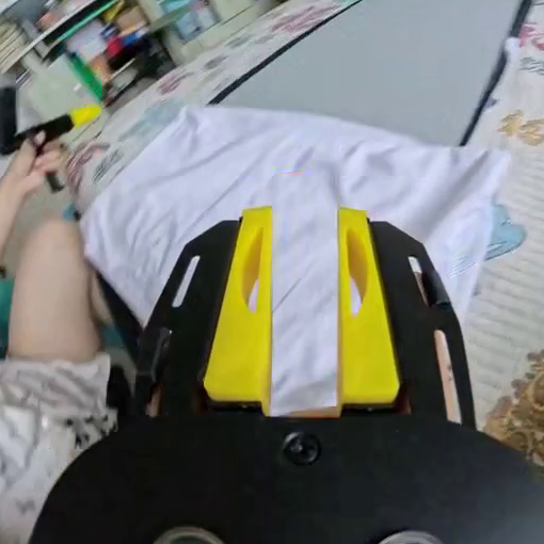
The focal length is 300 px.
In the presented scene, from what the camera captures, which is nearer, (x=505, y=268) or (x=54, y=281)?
(x=505, y=268)

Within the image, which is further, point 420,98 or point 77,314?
point 77,314

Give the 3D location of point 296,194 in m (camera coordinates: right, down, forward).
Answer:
(0.041, -0.134, 0.513)

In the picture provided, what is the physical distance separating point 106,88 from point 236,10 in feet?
6.199

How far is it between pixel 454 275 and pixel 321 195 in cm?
24.9

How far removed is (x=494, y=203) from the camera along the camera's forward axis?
0.382 m

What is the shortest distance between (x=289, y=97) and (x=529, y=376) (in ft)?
2.423

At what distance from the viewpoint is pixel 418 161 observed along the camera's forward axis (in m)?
0.442

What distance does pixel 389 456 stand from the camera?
4.8 cm

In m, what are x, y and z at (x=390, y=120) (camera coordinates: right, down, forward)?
(0.228, -0.290, 0.502)

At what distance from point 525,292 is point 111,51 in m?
4.226

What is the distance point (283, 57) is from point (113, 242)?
0.751m

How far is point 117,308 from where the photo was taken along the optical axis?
603mm

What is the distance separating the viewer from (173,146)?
75.2 centimetres

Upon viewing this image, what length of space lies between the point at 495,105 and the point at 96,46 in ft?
13.252

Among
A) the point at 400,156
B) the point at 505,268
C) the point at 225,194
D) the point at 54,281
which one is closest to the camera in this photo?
the point at 505,268

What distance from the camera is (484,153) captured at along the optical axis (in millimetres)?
408

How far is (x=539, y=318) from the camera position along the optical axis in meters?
0.294

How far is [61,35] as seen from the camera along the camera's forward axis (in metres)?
2.107

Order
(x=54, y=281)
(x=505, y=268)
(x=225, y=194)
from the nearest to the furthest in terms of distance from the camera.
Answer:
(x=505, y=268) < (x=225, y=194) < (x=54, y=281)

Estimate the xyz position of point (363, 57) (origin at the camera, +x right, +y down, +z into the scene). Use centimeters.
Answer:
(23.6, -56.9, 64.6)

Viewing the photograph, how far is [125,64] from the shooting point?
2.946m

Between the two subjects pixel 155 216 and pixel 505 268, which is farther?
pixel 155 216
